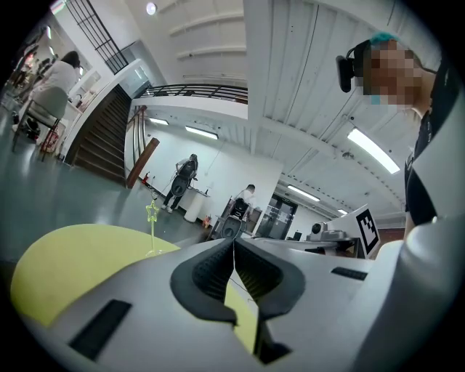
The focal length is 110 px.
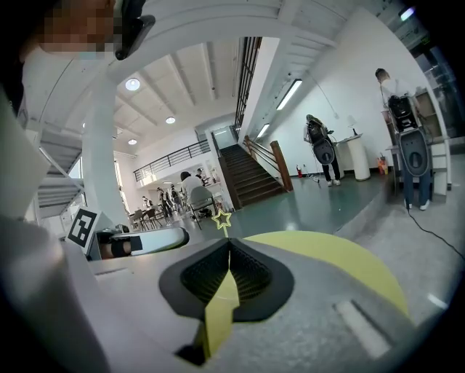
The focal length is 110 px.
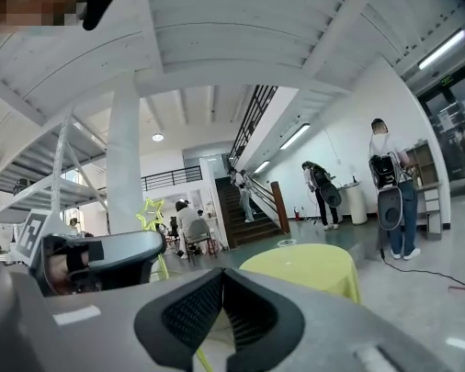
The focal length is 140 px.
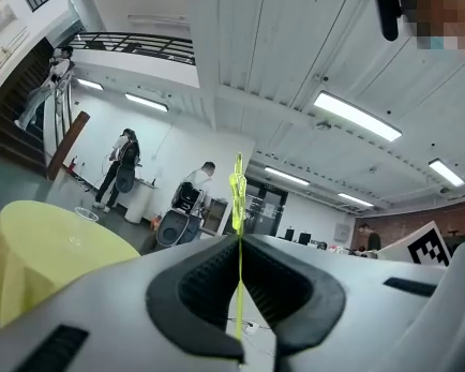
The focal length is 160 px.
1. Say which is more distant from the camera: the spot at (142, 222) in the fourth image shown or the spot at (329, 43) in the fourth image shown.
spot at (142, 222) in the fourth image shown
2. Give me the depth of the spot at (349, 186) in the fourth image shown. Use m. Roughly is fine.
3.8
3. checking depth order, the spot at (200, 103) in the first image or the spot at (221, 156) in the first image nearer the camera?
spot at (200, 103) in the first image
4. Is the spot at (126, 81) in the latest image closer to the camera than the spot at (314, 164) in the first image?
nope
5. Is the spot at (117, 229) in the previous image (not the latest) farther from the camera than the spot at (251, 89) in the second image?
nope
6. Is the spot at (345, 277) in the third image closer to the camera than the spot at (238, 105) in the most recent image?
yep
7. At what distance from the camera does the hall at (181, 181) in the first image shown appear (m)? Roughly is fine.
2.3
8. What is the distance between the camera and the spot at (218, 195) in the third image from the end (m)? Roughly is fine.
2.6
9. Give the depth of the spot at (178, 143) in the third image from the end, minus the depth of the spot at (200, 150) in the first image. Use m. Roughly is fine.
3.0
